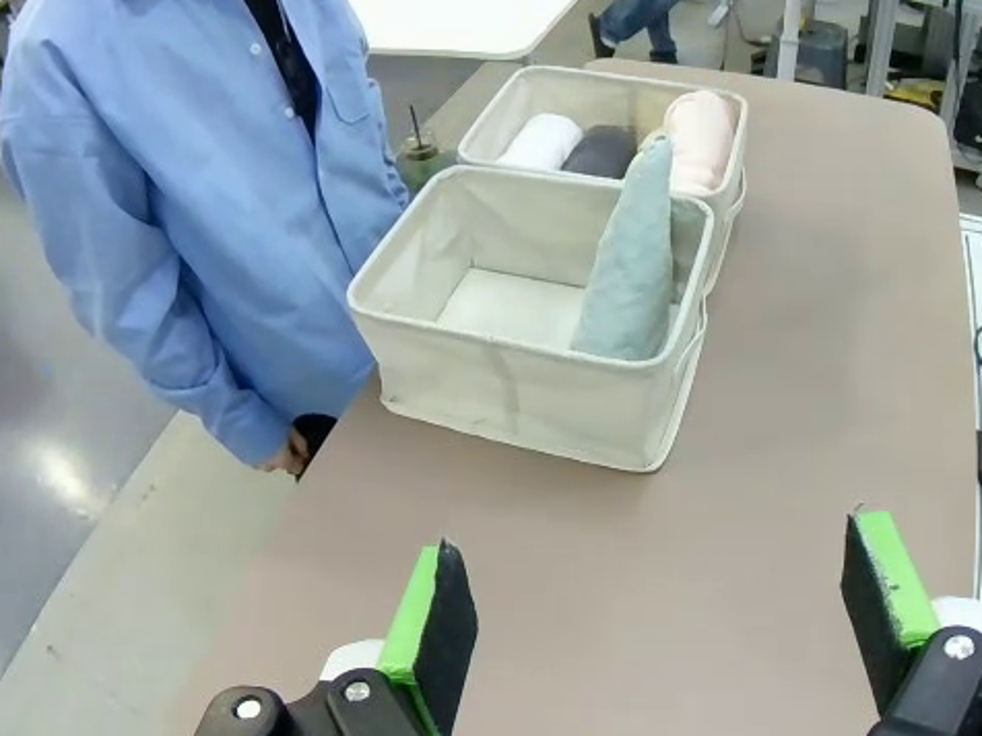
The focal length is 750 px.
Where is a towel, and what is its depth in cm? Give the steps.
Pixel: (628, 297)
Edge pixels: (601, 240), (671, 259)
Apparent size = sqrt((671 - 601)**2 + (259 - 240)**2) = 73 px
Actual size ~ 6.4 cm
Distance = focal length * actual size / apparent size = 750 * 6.4 / 73 = 65.8 cm
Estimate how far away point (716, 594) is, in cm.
55.9
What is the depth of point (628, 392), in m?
0.567
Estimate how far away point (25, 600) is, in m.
1.436
